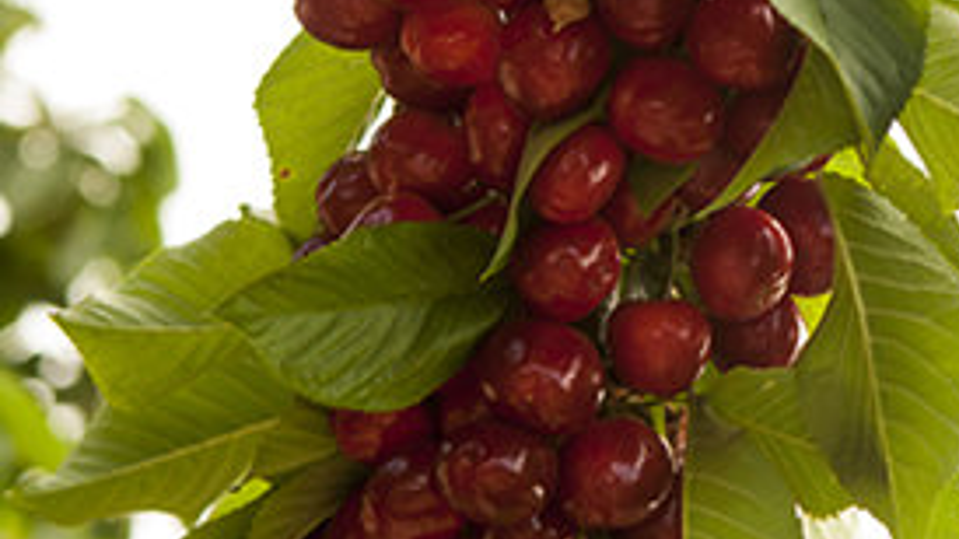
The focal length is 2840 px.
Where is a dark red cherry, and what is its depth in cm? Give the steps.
Location: (740, 264)
Opposite edges: (733, 316), (747, 208)
Span in pixels = √((747 − 733)² + (316 − 208)²) = 109 px
Actual span ≈ 2.2 cm
Depth = focal length × actual span ÷ span in pixels = 2840 × 2.2 ÷ 109 = 57.3 cm
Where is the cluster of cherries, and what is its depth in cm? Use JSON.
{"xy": [554, 57], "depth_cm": 56.4}
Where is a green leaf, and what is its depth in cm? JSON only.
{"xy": [897, 365], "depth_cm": 54.8}
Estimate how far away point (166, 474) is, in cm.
62.4
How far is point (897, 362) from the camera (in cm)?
54.8
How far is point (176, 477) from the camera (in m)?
0.62
